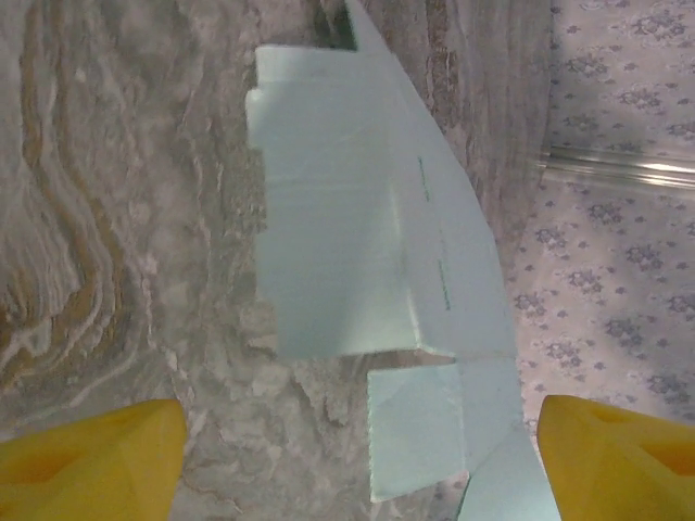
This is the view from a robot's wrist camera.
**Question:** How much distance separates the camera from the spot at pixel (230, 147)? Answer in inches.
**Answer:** 5.2

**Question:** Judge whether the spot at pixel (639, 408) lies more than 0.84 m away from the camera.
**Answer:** no

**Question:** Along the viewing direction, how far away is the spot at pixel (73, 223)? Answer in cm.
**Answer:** 9.9

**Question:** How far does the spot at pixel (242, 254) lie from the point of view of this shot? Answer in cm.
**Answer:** 14.9

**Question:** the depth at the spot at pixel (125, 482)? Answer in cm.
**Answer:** 7.2

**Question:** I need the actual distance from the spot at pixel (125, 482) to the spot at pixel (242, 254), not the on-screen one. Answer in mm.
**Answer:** 87

